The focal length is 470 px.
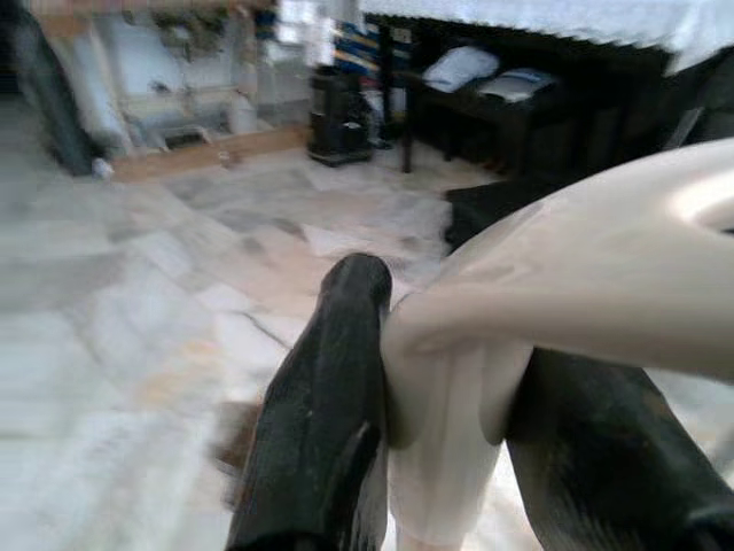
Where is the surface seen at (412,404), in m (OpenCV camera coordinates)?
(0.007, 0.020, 0.068)

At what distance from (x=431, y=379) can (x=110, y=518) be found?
1.000 m

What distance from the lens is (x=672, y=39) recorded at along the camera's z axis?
1.114 meters

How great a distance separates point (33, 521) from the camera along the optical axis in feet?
2.732

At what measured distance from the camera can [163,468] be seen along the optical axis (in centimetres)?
89.7

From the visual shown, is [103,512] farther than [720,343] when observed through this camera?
Yes

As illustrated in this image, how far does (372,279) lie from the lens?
0.081 metres

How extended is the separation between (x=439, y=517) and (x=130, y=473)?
0.992 meters

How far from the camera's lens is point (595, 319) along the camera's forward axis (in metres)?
0.065

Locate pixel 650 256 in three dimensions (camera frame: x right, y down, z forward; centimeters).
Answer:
(4.0, -0.2, 6.5)

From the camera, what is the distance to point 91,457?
36.12 inches

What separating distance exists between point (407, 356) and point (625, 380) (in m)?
0.034

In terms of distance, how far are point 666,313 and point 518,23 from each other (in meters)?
1.606

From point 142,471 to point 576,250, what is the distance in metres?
1.028

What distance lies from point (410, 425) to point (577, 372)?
26mm

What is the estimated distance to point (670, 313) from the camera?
2.45 inches

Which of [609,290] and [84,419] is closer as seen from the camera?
[609,290]

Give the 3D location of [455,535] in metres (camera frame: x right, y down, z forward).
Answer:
(0.019, 0.058, 0.101)

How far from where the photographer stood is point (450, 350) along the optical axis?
0.209ft

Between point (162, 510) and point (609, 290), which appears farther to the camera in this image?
point (162, 510)

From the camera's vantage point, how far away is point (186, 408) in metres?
1.005
